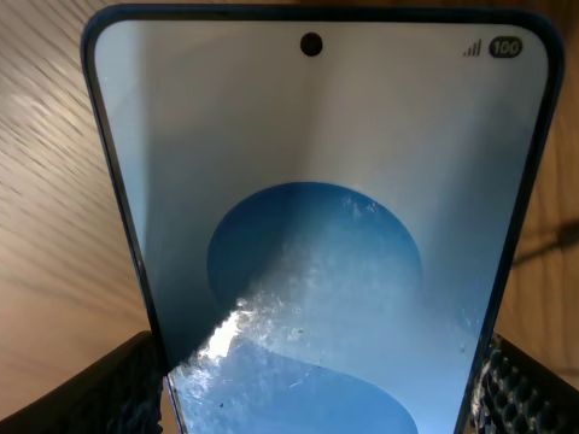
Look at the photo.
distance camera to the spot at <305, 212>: 7.0 cm
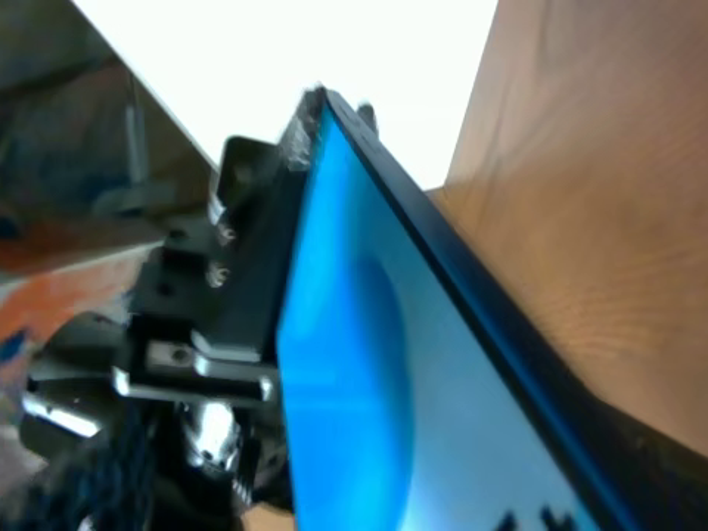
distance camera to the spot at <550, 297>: 54.3 cm
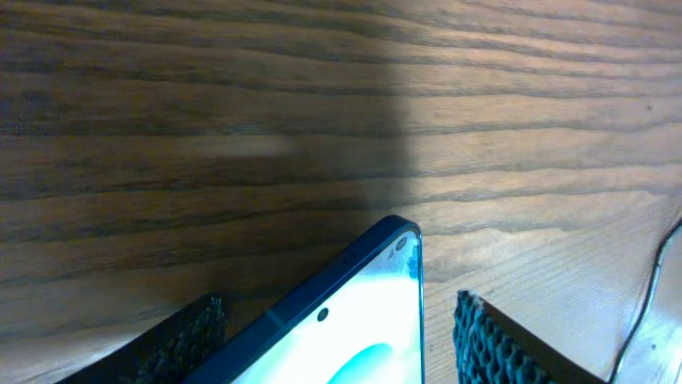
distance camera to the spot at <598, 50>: 13.7 cm
